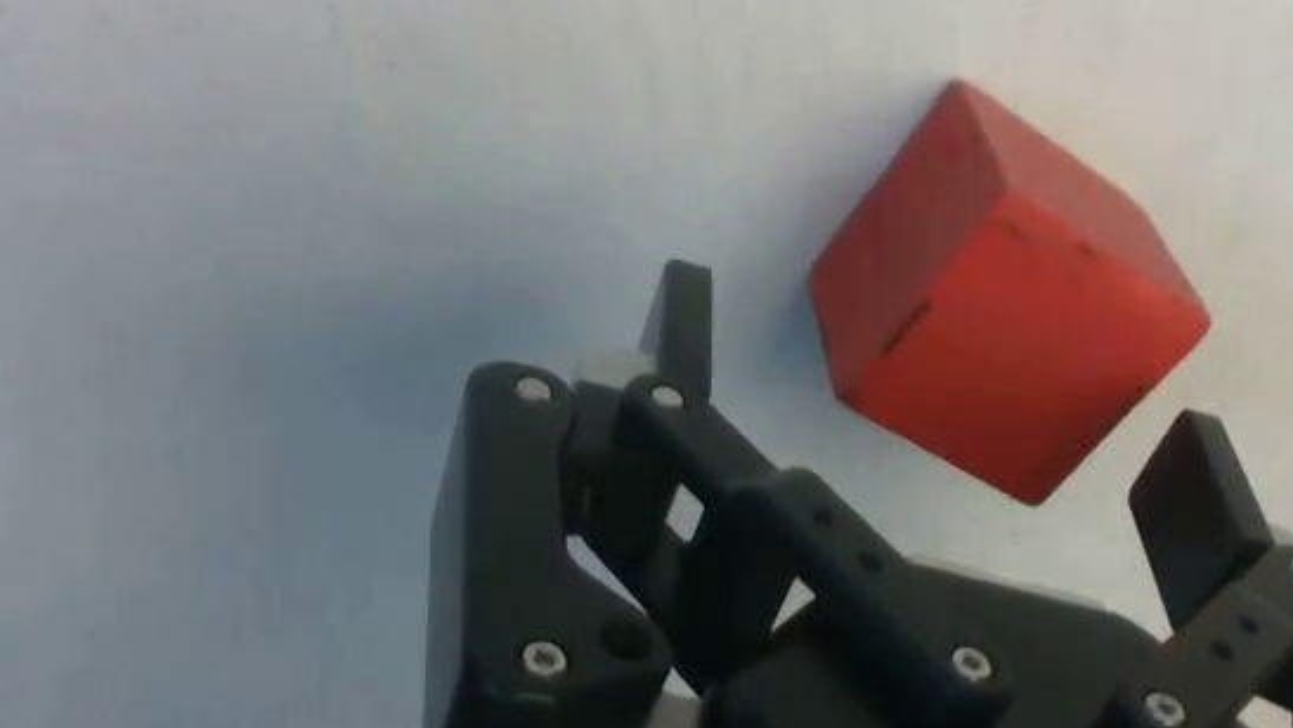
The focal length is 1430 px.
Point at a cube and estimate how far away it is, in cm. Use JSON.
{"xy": [1005, 294], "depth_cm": 24.5}
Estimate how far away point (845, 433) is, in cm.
32.4
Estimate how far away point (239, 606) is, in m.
0.343
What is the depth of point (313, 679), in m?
0.361
